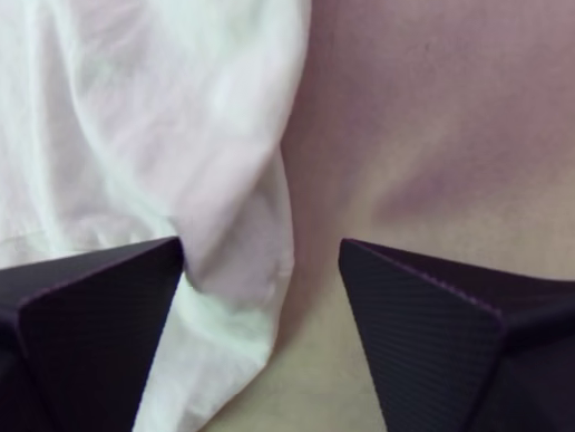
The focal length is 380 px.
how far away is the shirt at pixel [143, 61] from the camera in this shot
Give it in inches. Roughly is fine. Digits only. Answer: 4
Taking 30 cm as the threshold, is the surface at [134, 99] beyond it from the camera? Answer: no
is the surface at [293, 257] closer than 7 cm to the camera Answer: no
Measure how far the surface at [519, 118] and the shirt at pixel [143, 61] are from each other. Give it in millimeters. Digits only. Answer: 125
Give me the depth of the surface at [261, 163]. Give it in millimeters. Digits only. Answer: 105
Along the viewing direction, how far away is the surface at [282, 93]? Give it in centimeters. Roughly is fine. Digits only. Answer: 10
